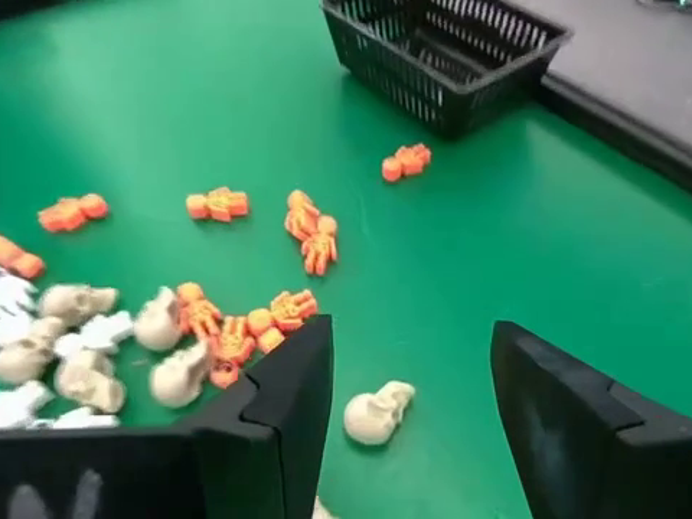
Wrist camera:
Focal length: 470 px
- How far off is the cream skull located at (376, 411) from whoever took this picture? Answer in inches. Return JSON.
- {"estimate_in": 7.6}
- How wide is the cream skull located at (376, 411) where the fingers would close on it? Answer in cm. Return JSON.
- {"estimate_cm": 2.3}
